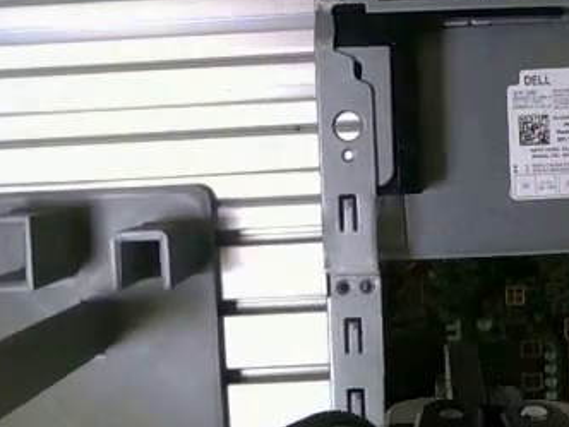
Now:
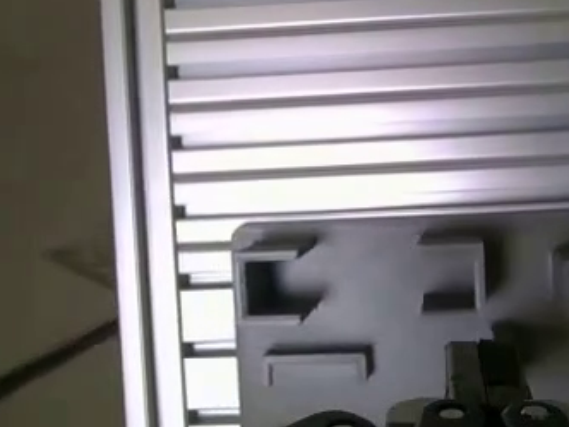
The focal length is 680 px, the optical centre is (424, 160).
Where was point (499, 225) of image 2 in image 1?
[87, 202]
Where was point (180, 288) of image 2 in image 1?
out of view
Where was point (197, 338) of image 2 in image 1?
out of view
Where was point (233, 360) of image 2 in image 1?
out of view
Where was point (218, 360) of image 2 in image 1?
out of view
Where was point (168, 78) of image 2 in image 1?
out of view
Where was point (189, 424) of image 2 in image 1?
out of view
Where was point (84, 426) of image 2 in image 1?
out of view
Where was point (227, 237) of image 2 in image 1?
out of view
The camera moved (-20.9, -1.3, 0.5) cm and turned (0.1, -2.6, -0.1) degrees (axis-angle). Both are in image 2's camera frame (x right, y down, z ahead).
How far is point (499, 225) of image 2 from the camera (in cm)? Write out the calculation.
Same point in image 1: (87, 202)
Lens distortion: small
Corrected for the turn = (87, 202) rotated by (-0.1, 2.6, 0.1) degrees = (125, 202)
Disparity in x = 125 - 499 = -374 px
Pixels from centre = 125 - 424 = -299 px
Depth = (focal length * move right - pixels from centre * move ahead) / disparity = (680 * (-20.9) - (-299) * 0.5) / (-374) = (-14212 - (-149.5)) / (-374) = -14062.5 / (-374) = 37.6 cm
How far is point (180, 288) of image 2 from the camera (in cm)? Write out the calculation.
Same point in image 1: out of view, so can't triangulate
Depth ≈ 38.8 cm
